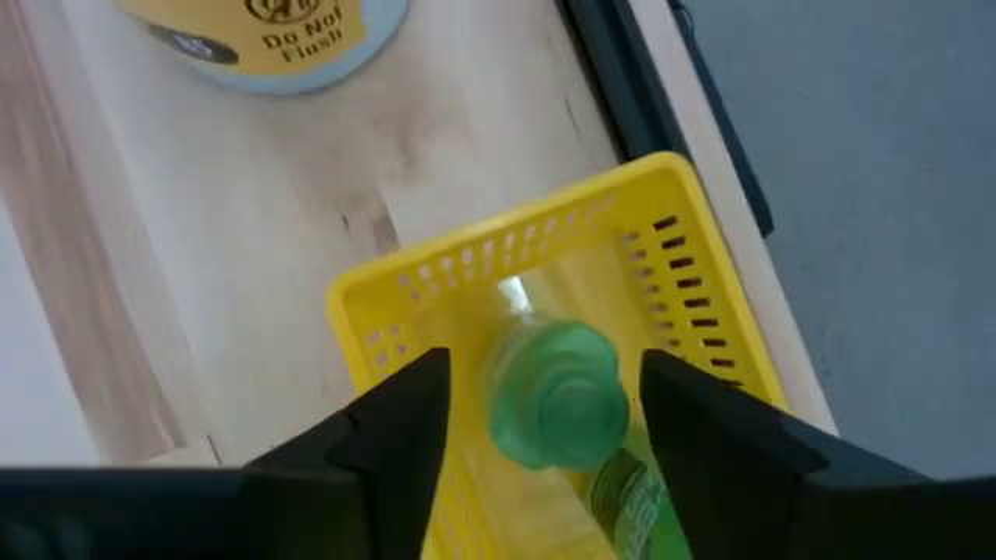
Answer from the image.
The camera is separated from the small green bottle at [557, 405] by 99 millimeters.
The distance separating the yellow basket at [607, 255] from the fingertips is 100 millimeters.
